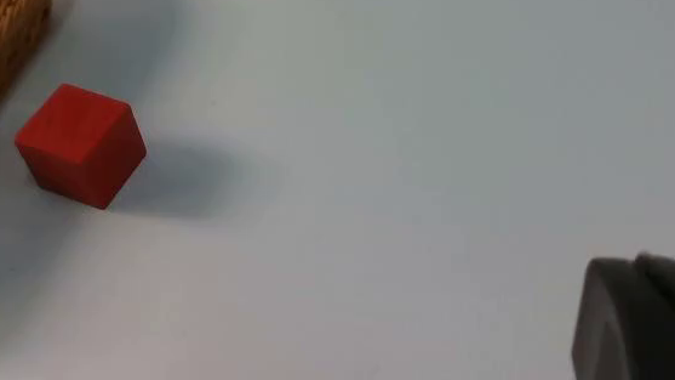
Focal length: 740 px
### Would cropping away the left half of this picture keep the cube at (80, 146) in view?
no

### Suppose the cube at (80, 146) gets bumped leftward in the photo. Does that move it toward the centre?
no

